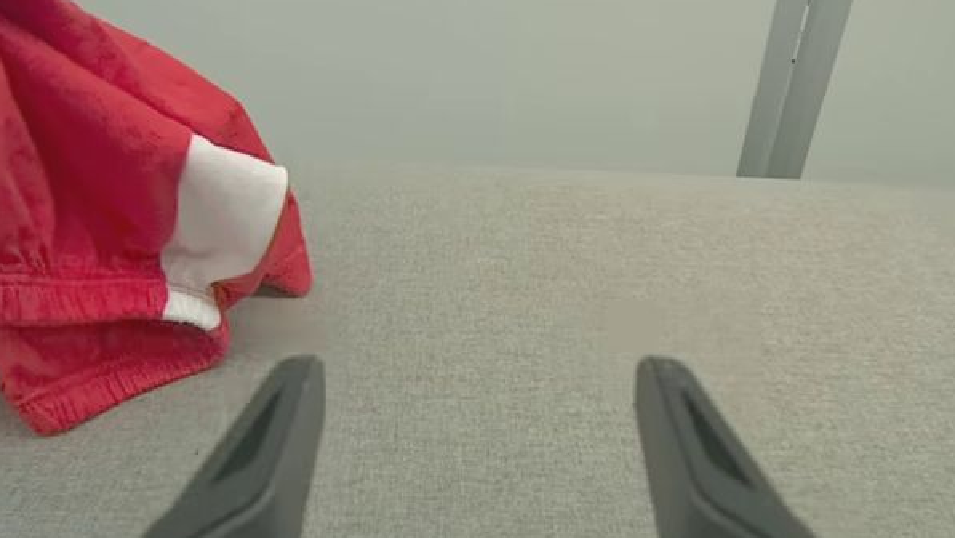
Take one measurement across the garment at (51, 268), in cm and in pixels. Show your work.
Actual span ≈ 13.5 cm
Edge pixels: (9, 401), (125, 35)
Span in the image = √((125 - 9)² + (401 - 35)²) = 384 px
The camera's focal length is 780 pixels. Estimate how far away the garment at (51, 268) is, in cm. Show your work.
Distance = focal length · actual span / span in the image = 780 · 13.5 / 384 = 27.4 cm
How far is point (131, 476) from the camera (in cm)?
26.7
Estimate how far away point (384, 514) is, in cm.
25.7
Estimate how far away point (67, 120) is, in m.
0.259
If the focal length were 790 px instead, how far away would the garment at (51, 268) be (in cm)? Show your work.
Distance = focal length · actual span / span in the image = 790 · 13.5 / 384 = 27.8 cm
